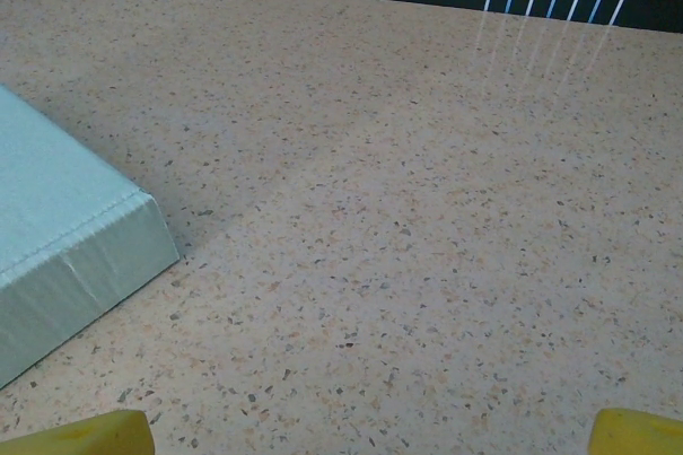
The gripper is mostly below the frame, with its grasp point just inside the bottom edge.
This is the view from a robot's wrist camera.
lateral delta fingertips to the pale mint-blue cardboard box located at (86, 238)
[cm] 10.1 centimetres to the left.
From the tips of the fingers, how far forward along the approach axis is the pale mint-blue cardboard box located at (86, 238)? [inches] 3.1 inches.
